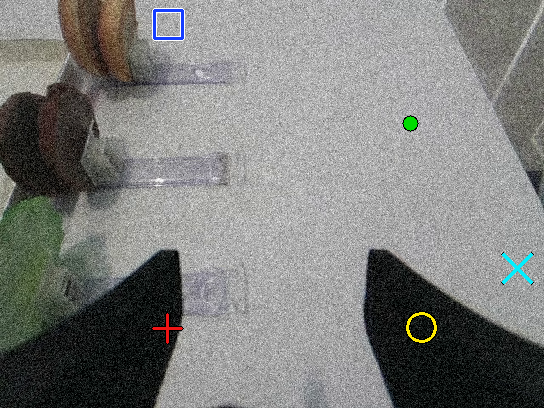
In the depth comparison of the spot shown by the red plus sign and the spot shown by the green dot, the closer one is the spot shown by the red plus sign.
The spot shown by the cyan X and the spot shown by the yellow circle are 0.32 meters apart.
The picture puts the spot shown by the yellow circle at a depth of 0.08 meters.
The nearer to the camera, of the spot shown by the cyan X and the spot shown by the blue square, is the spot shown by the cyan X.
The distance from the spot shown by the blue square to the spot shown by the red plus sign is 0.53 meters.
